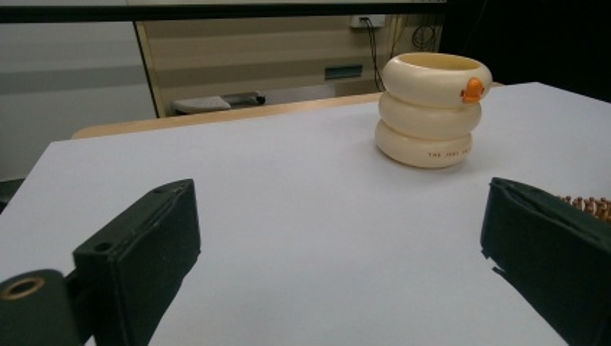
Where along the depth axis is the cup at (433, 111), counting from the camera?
28.9 centimeters
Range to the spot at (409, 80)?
28.4 centimeters
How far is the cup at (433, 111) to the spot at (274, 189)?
16.4 centimeters
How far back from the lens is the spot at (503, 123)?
43.1 centimeters
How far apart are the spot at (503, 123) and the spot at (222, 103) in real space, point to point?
173.8 centimeters
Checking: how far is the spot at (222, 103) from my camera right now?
193.5 centimeters
